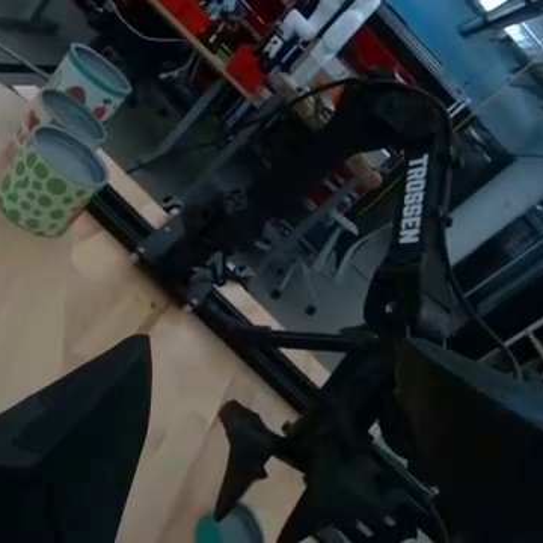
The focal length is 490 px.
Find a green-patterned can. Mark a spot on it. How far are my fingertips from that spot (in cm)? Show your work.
Where the fingertips would meet: pixel (283, 361), depth ≈ 11.0 cm
Green-patterned can: pixel (56, 174), depth ≈ 34.4 cm
Ahead = object depth - fingertip depth = 34.4 - 11.0 = 23.4 cm
Right of the fingertips ≈ -13.8 cm
Down from the fingertips ≈ -9.1 cm
Total distance = sqrt(ahead^2 + right^2 + down^2) = sqrt(23.4^2 + (-13.8)^2 + (-9.1)^2) = 28.6 cm
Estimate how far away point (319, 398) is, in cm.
44.9
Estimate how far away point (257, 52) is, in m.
2.674
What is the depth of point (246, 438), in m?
0.413
